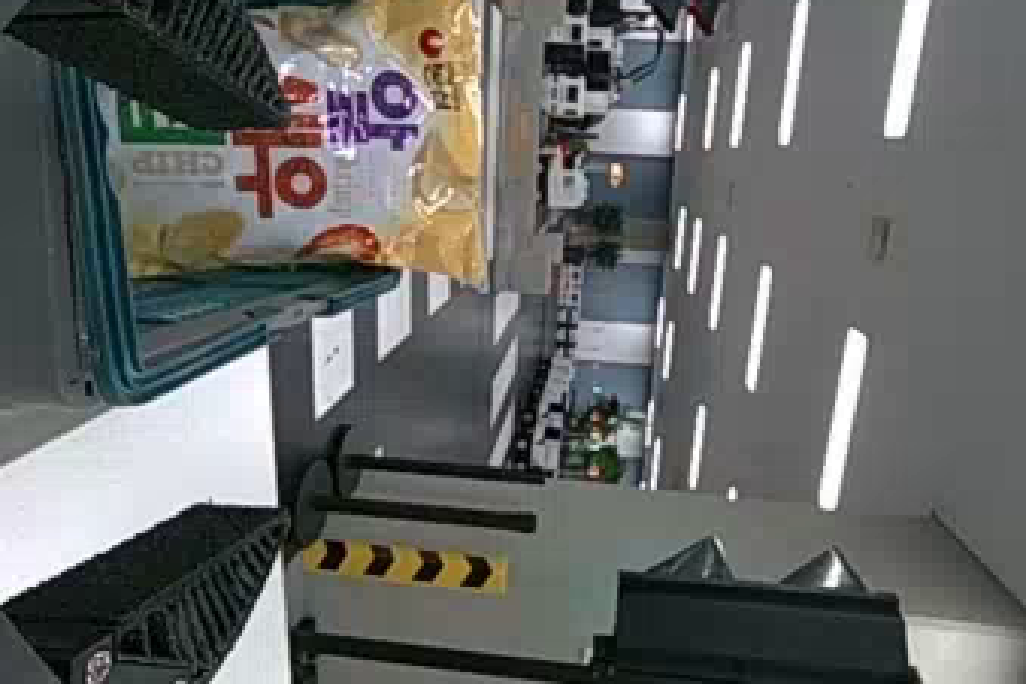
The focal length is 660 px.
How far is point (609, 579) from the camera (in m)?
2.468
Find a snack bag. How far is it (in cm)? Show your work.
Location: (346, 186)
Opposite edges: (288, 8), (295, 263)
Size in pixels = √((295 − 288)² + (263 − 8)²) = 255 px
True size ≈ 14.6 cm
Distance from the camera = focal length × true size ÷ size in pixels = 660 × 14.6 ÷ 255 = 37.8 cm
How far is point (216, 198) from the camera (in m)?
0.360
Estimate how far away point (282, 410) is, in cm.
228.7
